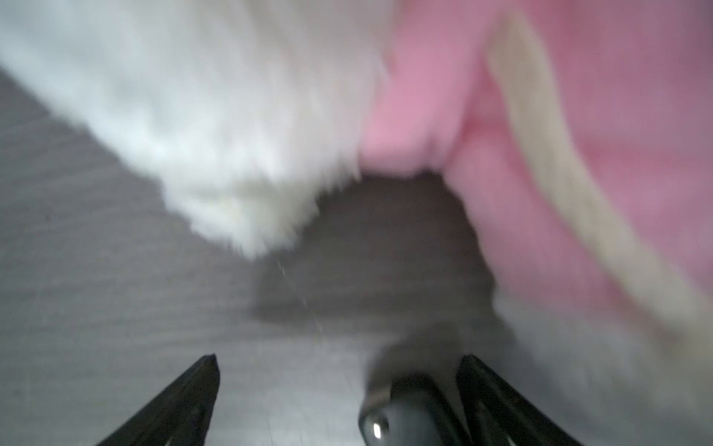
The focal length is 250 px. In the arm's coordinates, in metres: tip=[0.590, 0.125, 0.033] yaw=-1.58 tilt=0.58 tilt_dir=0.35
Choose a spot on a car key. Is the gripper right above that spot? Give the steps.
Car key: at (408, 405)
Spot straight below the gripper: (355, 350)
Error right in the image ≈ 0.023 m
Error up in the image ≈ -0.011 m
Image right, in the arm's axes = (cos(yaw), sin(yaw)) = (cos(-1.58), sin(-1.58)) = (-0.009, -1.000)
Image up, in the arm's axes = (-sin(yaw), cos(yaw)) = (1.000, -0.009)
Move = error right × image right + error up × image up = 0.023 × (-0.009, -1.000) + (-0.011) × (1.000, -0.009) = (-0.011, -0.023) m
New position = tip + move = (0.590, 0.125) + (-0.011, -0.023) = (0.579, 0.102) m
Length of the move = √((-0.011)² + (-0.023)²) = 0.025 m
Lined up (within 0.02 m)? 0.025 ≥ 0.02, so no
